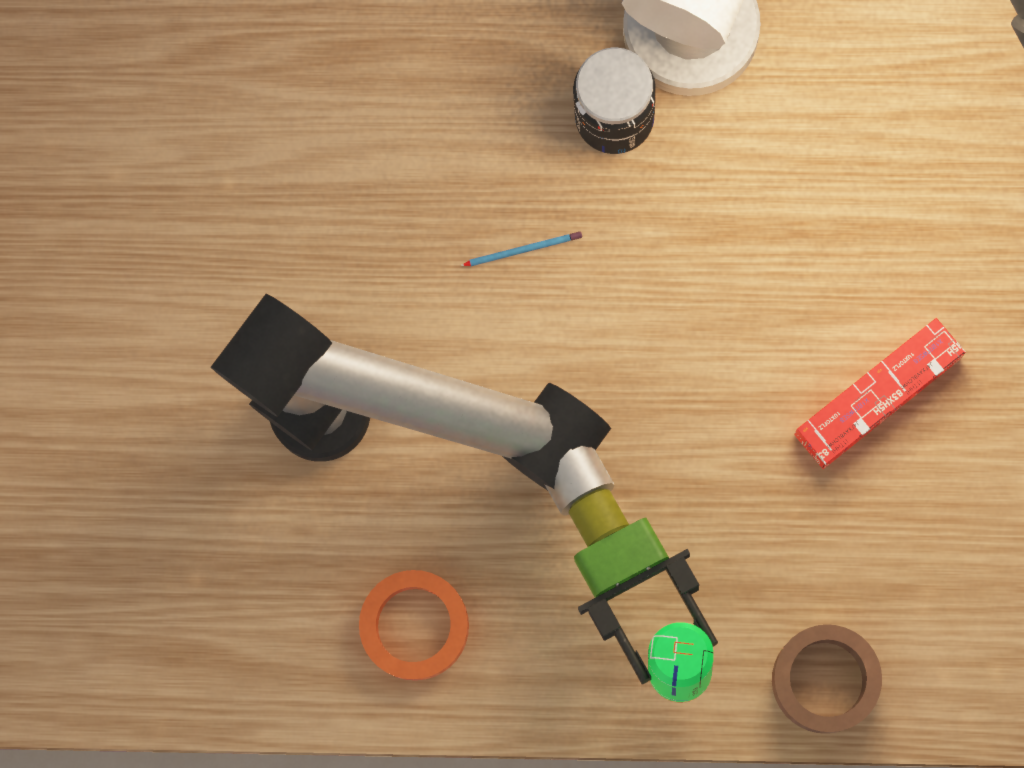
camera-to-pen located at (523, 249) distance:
8 feet
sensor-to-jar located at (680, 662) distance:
8 feet
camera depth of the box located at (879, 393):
8 feet
